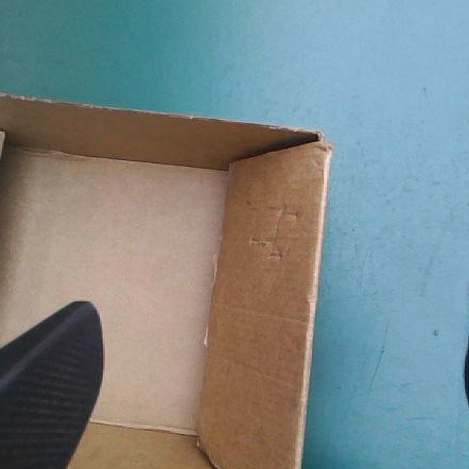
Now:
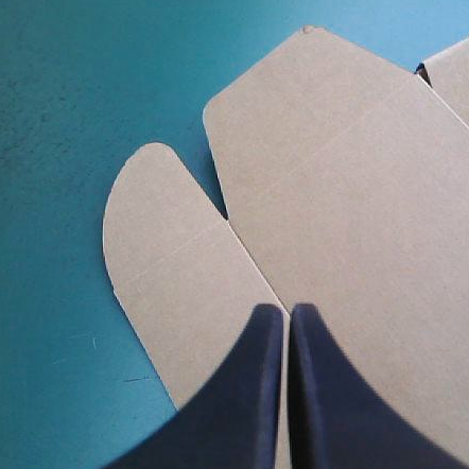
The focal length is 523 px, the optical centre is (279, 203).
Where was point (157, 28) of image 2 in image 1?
[132, 53]
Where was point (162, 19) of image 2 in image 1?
[134, 38]
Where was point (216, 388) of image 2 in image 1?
on the gripper
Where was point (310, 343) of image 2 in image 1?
on the gripper
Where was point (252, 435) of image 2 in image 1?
on the gripper
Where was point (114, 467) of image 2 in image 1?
on the gripper
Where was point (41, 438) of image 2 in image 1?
out of view
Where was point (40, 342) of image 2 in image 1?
out of view
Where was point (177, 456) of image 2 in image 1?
on the gripper
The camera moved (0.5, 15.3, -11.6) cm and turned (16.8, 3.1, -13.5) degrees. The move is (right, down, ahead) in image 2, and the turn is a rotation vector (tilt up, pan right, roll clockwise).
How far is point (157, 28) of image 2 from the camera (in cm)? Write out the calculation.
In image 1: (132, 53)
Lens distortion: small
Without the rotation = (132, 53) rotated by (-16.8, -3.1, 13.5) degrees = (129, 176)
Parallax in y = 176 - 28 = 148 px
Pixels from centre = 176 - 203 = -27 px
Depth = (focal length * move down - pixels from centre * move ahead) / parallax = (523 * 15.3 - (-27) * (-11.6)) / 148 = (8001.9 - 313.2) / 148 = 7688.7 / 148 = 52.0 cm
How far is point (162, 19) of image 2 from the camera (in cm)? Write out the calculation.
In image 1: (134, 38)
Lens distortion: small
Without the rotation = (134, 38) rotated by (-16.8, -3.1, 13.5) degrees = (136, 163)
Parallax in y = 163 - 19 = 144 px
Pixels from centre = 163 - 203 = -40 px
Depth = (focal length * move down - pixels from centre * move ahead) / parallax = (523 * 15.3 - (-40) * (-11.6)) / 144 = (8001.9 - 464) / 144 = 7537.9 / 144 = 52.3 cm
